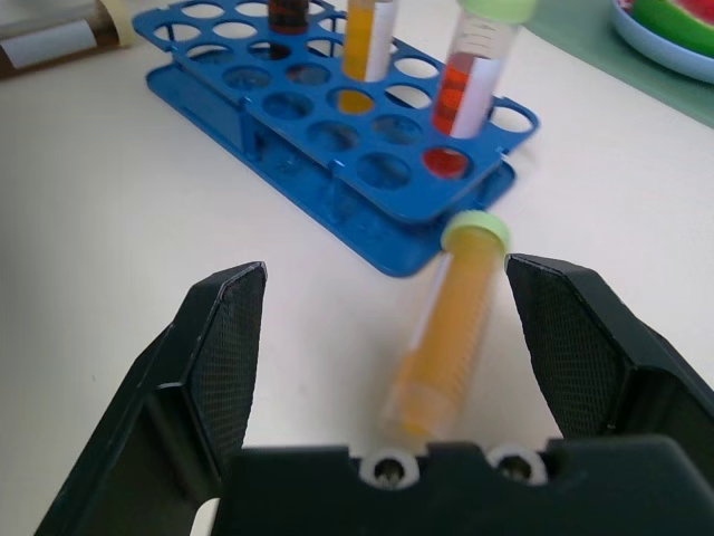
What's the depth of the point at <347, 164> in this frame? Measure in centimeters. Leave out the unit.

21.9

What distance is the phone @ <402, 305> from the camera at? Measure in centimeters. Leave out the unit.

Not visible.

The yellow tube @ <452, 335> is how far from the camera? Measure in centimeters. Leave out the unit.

18.8

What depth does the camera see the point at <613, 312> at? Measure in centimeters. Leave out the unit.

6.9

